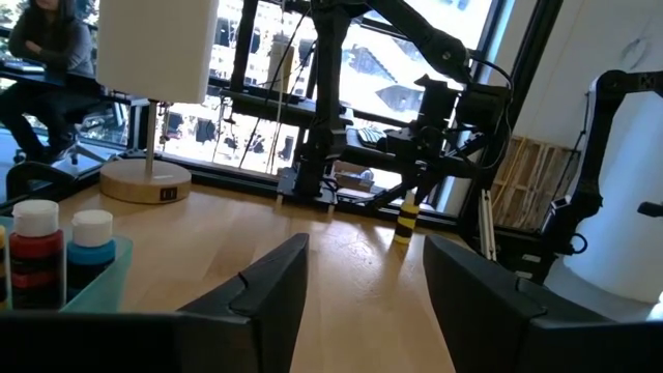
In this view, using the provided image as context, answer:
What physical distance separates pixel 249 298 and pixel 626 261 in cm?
363.3

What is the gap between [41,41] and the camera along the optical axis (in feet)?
6.84

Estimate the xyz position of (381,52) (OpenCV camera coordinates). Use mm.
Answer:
(449, -1308, 3182)

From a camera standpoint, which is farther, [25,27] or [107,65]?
[25,27]

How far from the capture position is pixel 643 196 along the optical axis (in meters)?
2.63

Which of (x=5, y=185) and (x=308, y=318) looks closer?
(x=308, y=318)

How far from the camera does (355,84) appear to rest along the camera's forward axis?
3250 millimetres

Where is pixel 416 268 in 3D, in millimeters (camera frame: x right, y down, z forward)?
(135, 129, 548)

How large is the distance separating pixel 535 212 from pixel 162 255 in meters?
3.95

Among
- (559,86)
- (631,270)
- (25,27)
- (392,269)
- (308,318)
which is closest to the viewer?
(308,318)

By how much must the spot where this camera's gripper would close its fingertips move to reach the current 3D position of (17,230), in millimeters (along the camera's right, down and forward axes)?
(-260, 13, 151)

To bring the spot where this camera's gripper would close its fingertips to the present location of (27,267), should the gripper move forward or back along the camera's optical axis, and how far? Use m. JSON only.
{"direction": "forward", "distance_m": 0.158}

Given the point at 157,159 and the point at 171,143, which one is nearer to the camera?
the point at 157,159

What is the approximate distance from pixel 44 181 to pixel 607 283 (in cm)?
369.6

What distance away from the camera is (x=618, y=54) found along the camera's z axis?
277.6 centimetres

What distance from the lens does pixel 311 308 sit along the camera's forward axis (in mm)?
390

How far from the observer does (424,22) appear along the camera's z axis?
54.7 cm

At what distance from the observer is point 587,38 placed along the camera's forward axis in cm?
279.2

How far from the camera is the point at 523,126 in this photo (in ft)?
10.34

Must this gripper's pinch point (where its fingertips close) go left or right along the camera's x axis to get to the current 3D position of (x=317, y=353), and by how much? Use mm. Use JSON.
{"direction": "left", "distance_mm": 27}

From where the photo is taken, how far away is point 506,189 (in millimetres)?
3517

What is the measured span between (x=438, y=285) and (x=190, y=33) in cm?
52.8

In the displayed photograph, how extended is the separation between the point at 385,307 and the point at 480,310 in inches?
14.83

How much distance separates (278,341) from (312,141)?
0.60m

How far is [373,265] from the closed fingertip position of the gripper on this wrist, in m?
0.43

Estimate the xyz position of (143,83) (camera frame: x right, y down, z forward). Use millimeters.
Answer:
(-279, -155, 485)

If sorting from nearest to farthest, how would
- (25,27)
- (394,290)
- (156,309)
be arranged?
(156,309), (394,290), (25,27)
